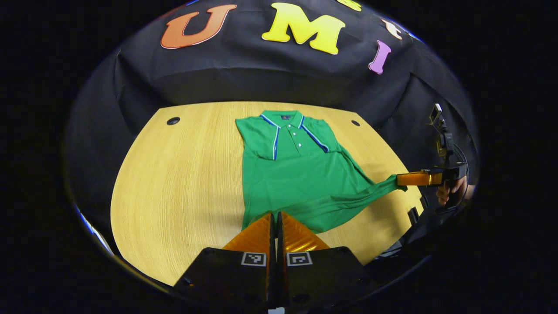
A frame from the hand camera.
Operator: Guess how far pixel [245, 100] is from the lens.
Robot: About 55.3 centimeters.
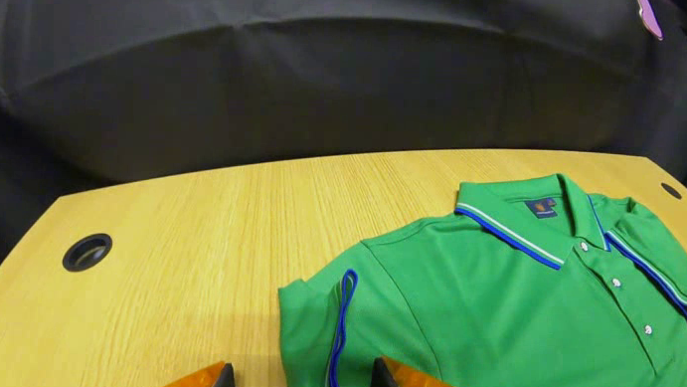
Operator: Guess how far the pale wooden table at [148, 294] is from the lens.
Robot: About 16.3 centimeters.
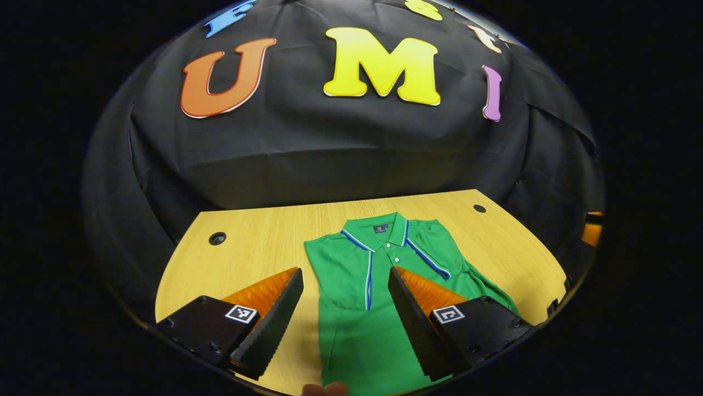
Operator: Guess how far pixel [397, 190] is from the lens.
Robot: About 56.5 centimeters.
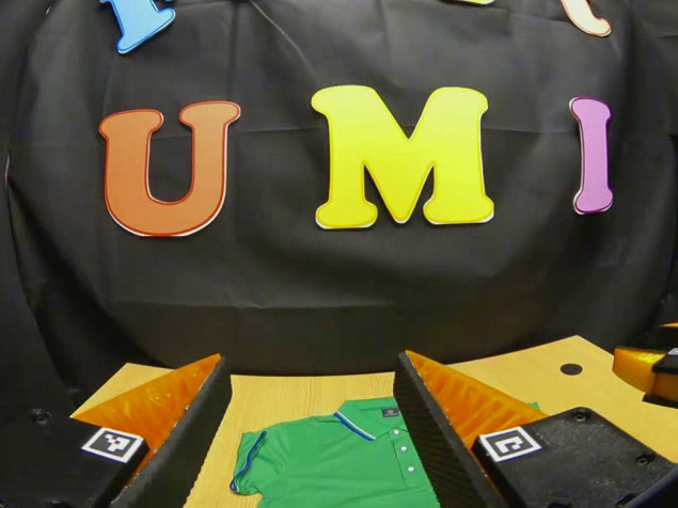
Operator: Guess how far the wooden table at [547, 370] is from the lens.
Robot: About 58.2 centimeters.
